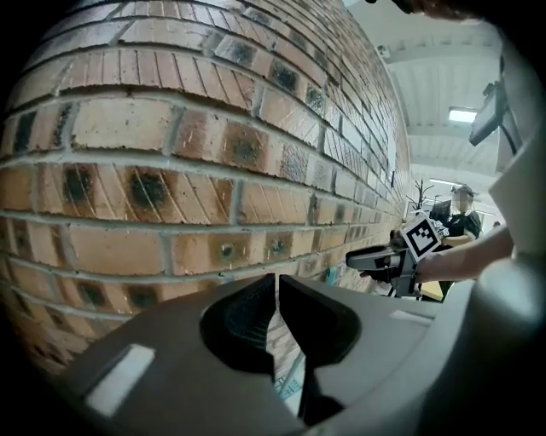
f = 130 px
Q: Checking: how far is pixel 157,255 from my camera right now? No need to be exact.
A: 0.10 m
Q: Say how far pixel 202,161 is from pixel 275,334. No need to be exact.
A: 0.38 m
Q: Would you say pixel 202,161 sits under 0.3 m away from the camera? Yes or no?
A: Yes
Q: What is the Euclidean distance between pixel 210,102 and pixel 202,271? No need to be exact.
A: 0.18 m
